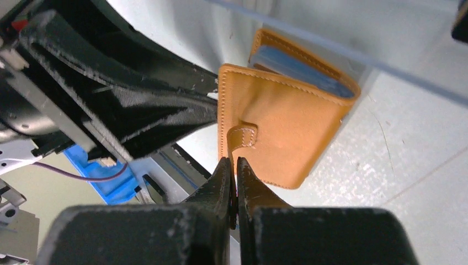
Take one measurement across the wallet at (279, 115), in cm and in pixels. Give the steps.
Physical size ≈ 8.3 cm
Opposite edges: (218, 77), (327, 145)
Apparent size = √((327 - 218)² + (145 - 77)²) = 128 px
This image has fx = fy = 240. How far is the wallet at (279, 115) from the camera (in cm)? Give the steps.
Distance from the camera = focal length × physical size / apparent size = 240 × 8.3 / 128 = 15.6 cm
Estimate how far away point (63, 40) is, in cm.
10.8
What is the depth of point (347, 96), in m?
0.13
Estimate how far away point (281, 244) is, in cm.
3.1
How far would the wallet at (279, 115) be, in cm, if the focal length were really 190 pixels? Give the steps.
Distance from the camera = focal length × physical size / apparent size = 190 × 8.3 / 128 = 12.3 cm
